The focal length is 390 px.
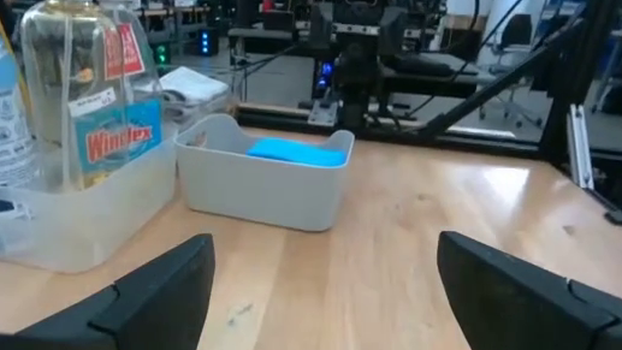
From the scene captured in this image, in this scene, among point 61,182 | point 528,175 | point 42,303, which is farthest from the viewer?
point 528,175

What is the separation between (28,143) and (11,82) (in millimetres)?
54

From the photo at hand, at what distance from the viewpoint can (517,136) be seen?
79.7 centimetres

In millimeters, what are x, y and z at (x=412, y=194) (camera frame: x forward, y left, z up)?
(544, -138, -26)

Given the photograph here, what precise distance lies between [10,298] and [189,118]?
316 millimetres

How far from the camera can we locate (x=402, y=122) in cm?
78.0

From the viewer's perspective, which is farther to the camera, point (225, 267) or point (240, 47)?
point (240, 47)

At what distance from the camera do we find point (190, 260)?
0.086 m

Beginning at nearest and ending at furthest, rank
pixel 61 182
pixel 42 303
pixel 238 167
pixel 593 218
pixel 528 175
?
pixel 42 303 → pixel 61 182 → pixel 238 167 → pixel 593 218 → pixel 528 175

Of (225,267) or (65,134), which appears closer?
(65,134)

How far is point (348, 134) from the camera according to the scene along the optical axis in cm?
50.2

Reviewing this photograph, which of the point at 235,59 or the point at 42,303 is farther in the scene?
the point at 235,59

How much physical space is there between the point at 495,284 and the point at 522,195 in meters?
0.558

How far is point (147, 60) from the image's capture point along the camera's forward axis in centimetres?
39.9

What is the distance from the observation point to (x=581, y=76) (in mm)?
672

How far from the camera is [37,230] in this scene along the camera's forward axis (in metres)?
0.308

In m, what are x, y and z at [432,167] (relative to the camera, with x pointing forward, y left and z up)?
(0.644, -0.196, 0.012)

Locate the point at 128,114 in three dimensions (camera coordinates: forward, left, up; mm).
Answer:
(390, 189, 62)

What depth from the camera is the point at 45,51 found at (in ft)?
0.934

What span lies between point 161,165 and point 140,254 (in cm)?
10.2

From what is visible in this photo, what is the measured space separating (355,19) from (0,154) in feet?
1.450

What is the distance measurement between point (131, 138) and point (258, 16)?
2.973 feet

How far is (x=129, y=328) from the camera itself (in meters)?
0.060
